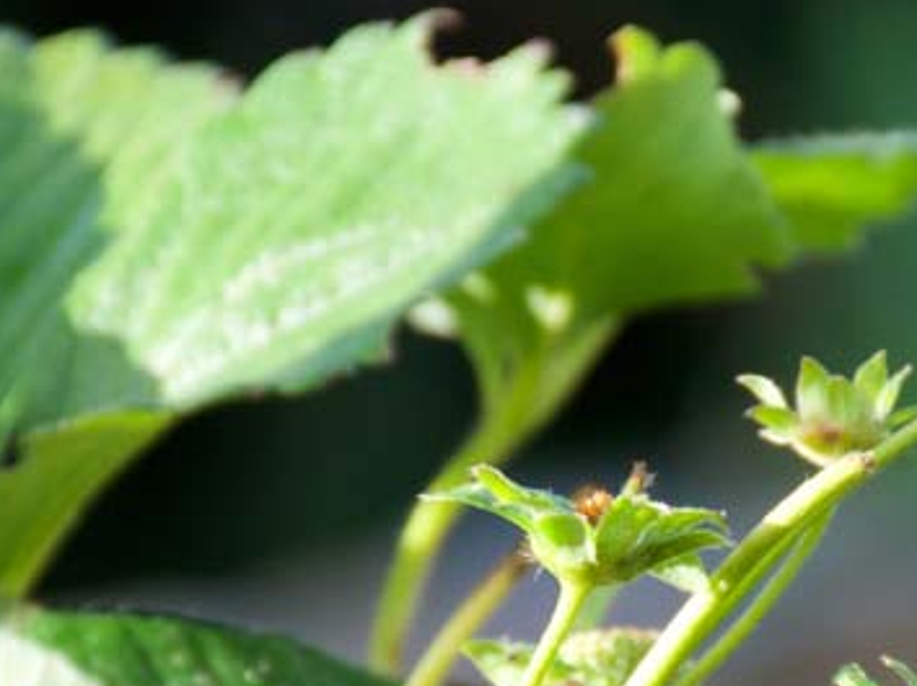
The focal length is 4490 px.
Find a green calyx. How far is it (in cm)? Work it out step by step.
Pixel: (599, 529)
Edge pixels: (431, 495), (726, 544)
Size in pixels = sqrt((726 - 431)**2 + (544 - 495)**2) = 299 px
Physical size ~ 2.9 cm
Distance from the camera = focal length * physical size / size in pixels = 4490 * 2.9 / 299 = 43.5 cm
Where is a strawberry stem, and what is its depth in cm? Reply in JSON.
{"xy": [786, 547], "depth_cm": 45.3}
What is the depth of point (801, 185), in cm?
61.1
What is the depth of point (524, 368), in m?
0.599
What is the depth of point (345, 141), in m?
0.545
